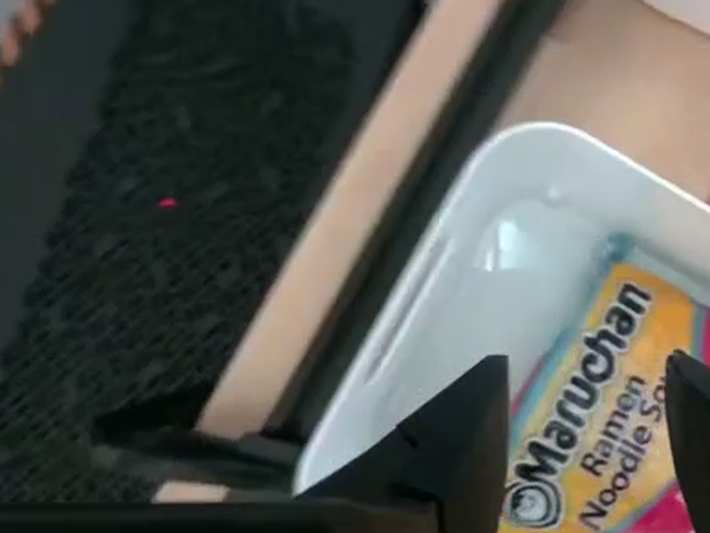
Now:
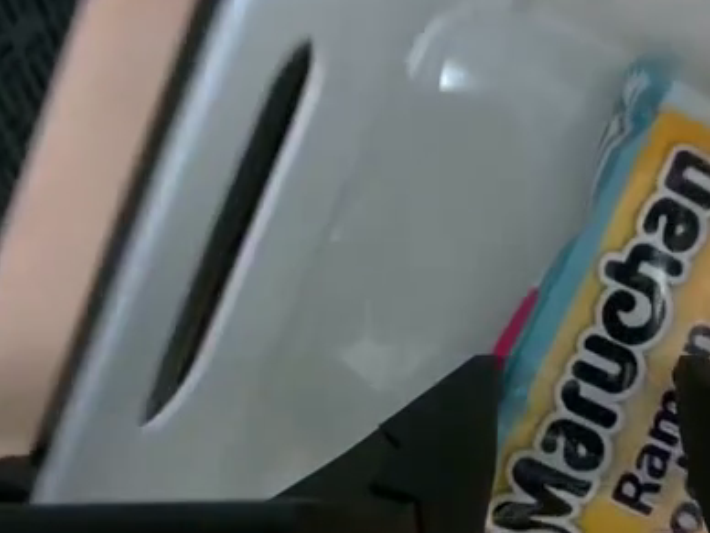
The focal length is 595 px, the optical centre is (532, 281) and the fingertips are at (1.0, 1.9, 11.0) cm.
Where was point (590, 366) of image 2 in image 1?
[573, 393]
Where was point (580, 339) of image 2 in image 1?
[568, 377]
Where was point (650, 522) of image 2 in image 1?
[600, 482]
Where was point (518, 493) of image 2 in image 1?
[529, 459]
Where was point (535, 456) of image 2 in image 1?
[539, 440]
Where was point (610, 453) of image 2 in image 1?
[580, 441]
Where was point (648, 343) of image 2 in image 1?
[604, 383]
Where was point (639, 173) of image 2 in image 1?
[604, 293]
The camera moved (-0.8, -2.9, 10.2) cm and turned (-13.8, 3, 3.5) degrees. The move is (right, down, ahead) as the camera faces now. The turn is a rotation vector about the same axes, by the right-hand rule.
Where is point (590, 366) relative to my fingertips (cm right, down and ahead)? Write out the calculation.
Match in image 1: (573, 393)
Lens distortion: small
With the camera's turn undone = (573, 393) rotated by (13.8, -3, -3.5) degrees = (544, 247)
Parallax in y = 247 − 366 = -119 px
Pixels from centre = 247 − 281 = -34 px
Depth = (focal length × move down − pixels from centre × move ahead) ÷ parallax = (595 × (-2.9) − (-34) × 10.2) ÷ (-119) = (-1725.5 − (-346.8)) ÷ (-119) = -1378.7 ÷ (-119) = 11.6 cm
Right of the camera = (x − centre x) × depth ÷ focal length = (590 − 532) × 11.6 ÷ 595 = 1.1 cm
Down from the camera = (y − centre y) × depth ÷ focal length = (366 − 281) × 11.6 ÷ 595 = 1.7 cm
From the fingertips = (right, down, depth) − fingertips = (1.1, 1.7, 11.6) − (1.0, 1.9, 11.0) = (0.1, -0.2, 0.6) cm
Between the fingers? maybe
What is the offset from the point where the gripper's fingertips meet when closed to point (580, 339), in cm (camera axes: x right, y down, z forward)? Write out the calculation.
Match in image 1: (568, 377)
Lens distortion: small
With the camera's turn undone = (568, 377) rotated by (13.8, -3, -3.5) degrees = (538, 231)
Parallax in y = 231 − 339 = -108 px
Pixels from centre = 231 − 281 = -50 px
Depth = (focal length × move down − pixels from centre × move ahead) ÷ parallax = (595 × (-2.9) − (-50) × 10.2) ÷ (-108) = (-1725.5 − (-510)) ÷ (-108) = -1215.5 ÷ (-108) = 11.3 cm
Right of the camera = (x − centre x) × depth ÷ focal length = (580 − 532) × 11.3 ÷ 595 = 0.9 cm
Down from the camera = (y − centre y) × depth ÷ focal length = (339 − 281) × 11.3 ÷ 595 = 1.1 cm
From the fingertips = (right, down, depth) − fingertips = (0.9, 1.1, 11.3) − (1.0, 1.9, 11.0) = (-0.1, -0.8, 0.3) cm
Between the fingers? maybe
